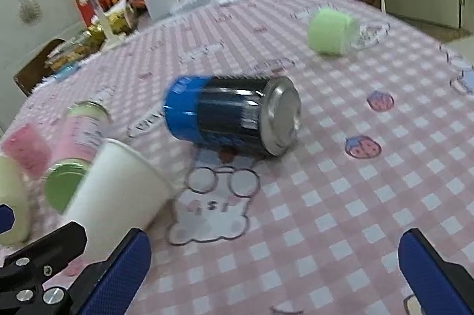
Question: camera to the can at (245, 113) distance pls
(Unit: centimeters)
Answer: 22.9 centimeters

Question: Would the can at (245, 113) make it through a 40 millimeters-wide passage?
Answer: nope

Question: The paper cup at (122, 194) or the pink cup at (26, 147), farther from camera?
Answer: the pink cup

